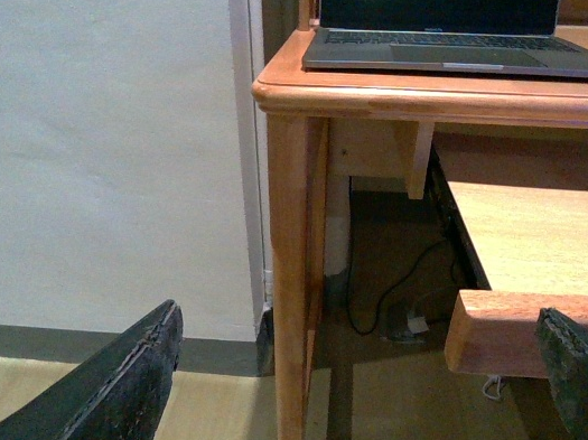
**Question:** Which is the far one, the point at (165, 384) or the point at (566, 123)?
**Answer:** the point at (566, 123)

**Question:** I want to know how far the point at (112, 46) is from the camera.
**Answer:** approximately 656 millimetres

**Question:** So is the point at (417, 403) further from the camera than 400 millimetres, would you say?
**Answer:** yes

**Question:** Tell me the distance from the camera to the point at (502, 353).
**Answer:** approximately 229 millimetres

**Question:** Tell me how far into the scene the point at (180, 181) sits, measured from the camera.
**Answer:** approximately 765 millimetres

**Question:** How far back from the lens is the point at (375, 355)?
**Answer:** approximately 1085 millimetres

